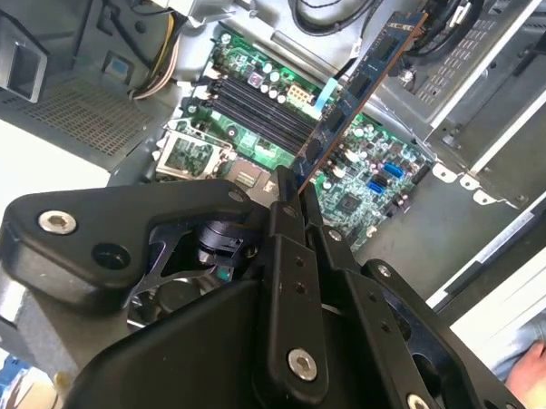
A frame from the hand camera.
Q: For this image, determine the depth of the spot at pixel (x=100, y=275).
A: 65 mm
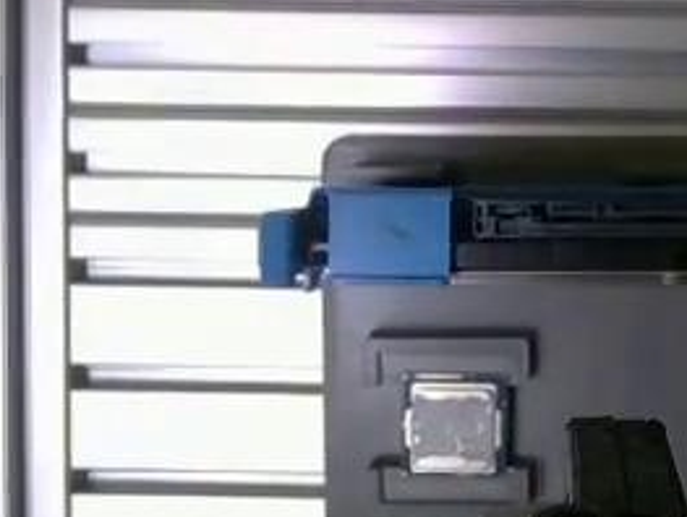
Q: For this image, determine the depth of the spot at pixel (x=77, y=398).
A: 412 mm
